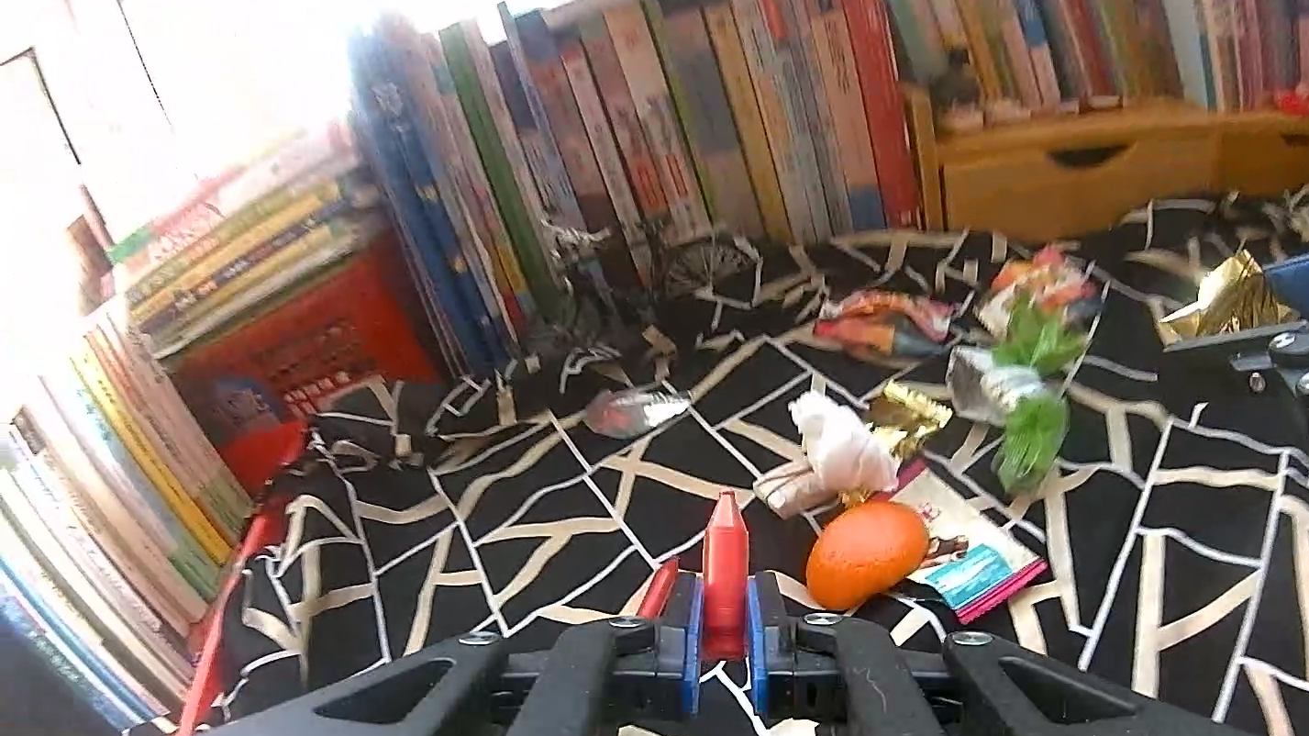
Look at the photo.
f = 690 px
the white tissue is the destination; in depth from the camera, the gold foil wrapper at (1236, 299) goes farther
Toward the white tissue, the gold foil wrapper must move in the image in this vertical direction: down.
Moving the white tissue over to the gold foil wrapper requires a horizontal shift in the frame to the right.
